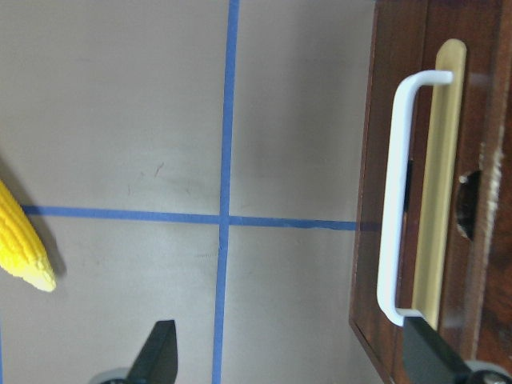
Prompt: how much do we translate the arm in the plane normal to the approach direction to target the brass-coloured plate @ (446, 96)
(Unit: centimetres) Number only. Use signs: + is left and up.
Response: [-10.5, +11.0]

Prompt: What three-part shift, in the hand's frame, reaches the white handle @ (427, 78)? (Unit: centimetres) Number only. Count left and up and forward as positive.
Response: [-9.2, +12.0, +8.4]

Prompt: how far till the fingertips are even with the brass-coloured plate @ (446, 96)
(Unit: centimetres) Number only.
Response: 8.7

